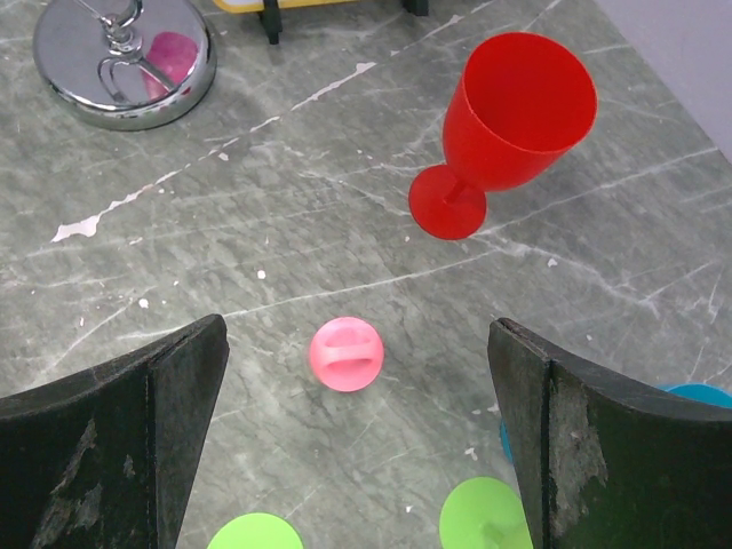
Input: how wide would u say the small pink knob at (347, 348) is
Options: 41 mm | 22 mm
Output: 41 mm
